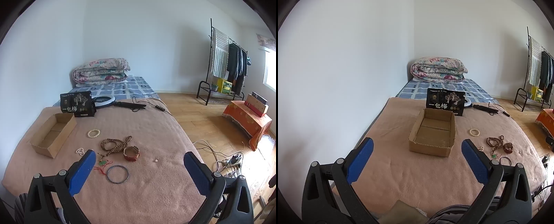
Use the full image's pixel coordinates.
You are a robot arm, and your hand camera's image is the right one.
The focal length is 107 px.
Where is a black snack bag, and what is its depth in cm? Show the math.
Position in the image: (445, 103)
Opposite edges: (426, 98), (464, 104)
Span in pixels = sqrt((464 - 426)^2 + (104 - 98)^2) = 38 px
Real span ≈ 23.6 cm
Depth = focal length * real span / span in pixels = 107 * 23.6 / 38 = 66.5 cm
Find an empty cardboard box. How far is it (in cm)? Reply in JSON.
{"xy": [434, 132], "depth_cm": 49.2}
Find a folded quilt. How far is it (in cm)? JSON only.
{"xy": [438, 71], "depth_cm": 128.8}
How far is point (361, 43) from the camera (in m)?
0.38
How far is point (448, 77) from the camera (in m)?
1.30
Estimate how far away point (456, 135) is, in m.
0.47
